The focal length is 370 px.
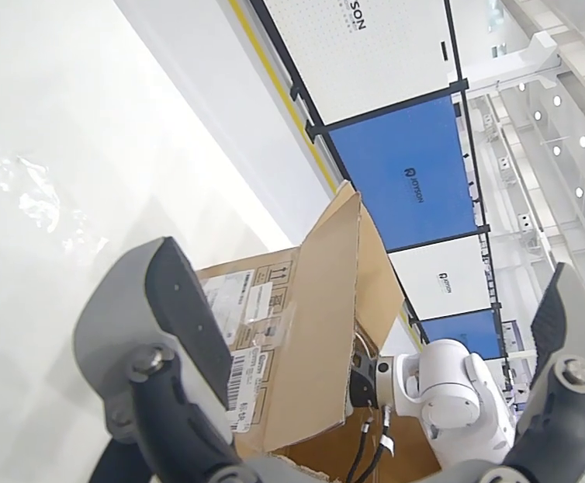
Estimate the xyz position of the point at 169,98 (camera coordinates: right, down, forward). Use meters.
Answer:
(-0.172, -0.203, 0.566)

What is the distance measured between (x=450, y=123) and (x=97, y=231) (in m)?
2.62

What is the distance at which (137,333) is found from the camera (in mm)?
90

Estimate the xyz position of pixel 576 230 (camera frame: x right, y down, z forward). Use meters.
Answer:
(5.316, -0.222, 6.073)

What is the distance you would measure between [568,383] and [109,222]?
453 millimetres

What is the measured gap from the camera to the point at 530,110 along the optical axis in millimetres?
7050

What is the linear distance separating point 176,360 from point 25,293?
337 millimetres

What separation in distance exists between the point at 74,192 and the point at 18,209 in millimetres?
58

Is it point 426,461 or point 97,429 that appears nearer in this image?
point 97,429

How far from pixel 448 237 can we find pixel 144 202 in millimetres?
3285

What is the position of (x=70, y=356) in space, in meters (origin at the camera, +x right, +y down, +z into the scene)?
(-0.199, 0.104, 0.372)

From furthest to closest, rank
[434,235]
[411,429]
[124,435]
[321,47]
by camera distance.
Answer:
[434,235], [321,47], [411,429], [124,435]

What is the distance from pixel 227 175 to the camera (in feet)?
2.14

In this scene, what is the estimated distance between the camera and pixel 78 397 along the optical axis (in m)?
0.37

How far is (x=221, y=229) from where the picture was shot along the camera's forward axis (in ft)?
1.99

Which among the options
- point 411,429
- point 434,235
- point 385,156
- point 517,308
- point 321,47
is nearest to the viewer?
point 411,429

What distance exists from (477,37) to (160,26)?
7.39 m

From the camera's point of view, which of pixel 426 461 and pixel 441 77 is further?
pixel 441 77

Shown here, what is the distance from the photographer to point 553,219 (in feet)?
20.65

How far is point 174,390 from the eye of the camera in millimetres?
81

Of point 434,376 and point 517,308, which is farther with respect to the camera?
point 517,308

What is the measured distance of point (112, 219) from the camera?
44.4 cm

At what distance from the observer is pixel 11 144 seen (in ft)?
1.22
